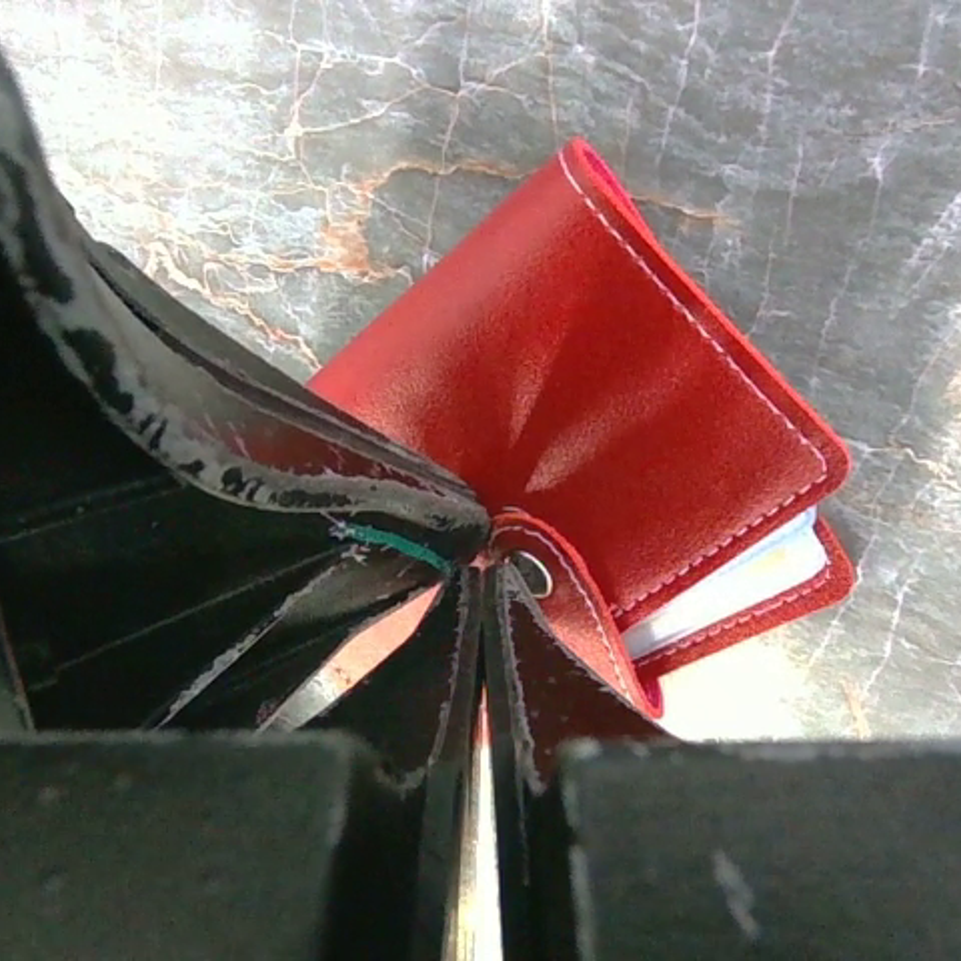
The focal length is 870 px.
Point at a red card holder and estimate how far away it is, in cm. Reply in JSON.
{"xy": [557, 369], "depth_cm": 13.8}
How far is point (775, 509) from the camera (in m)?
0.129
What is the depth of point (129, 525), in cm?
8.1
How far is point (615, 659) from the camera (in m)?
0.145
